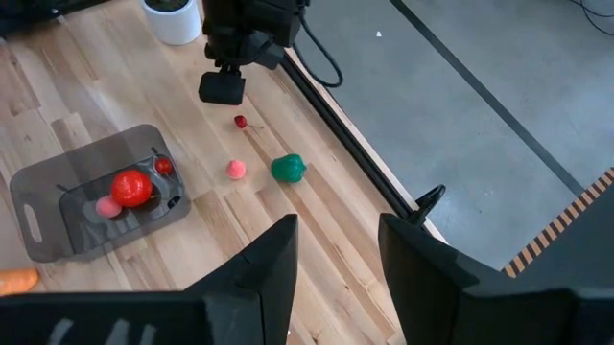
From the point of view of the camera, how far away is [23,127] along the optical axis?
0.516 meters

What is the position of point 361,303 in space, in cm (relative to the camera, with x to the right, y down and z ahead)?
(7.4, 20.2, 48.1)

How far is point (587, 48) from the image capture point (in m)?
2.085

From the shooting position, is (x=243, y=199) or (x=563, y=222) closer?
(x=243, y=199)

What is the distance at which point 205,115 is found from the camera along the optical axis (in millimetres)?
569

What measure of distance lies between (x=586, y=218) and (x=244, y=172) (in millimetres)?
1850

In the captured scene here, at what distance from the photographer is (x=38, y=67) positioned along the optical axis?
0.562 m

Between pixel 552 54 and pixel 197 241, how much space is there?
2.501m

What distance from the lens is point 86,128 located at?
20.88 inches

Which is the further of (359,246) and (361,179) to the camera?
(361,179)

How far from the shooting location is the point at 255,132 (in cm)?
56.9

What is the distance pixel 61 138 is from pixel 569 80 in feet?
8.376

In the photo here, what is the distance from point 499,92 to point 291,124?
5.740 feet

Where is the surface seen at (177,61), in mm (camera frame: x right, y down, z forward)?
(-267, -219, 606)

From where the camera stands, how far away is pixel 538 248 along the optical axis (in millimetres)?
1474

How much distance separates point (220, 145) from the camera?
551 mm

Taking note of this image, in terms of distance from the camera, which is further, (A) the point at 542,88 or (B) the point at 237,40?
(A) the point at 542,88
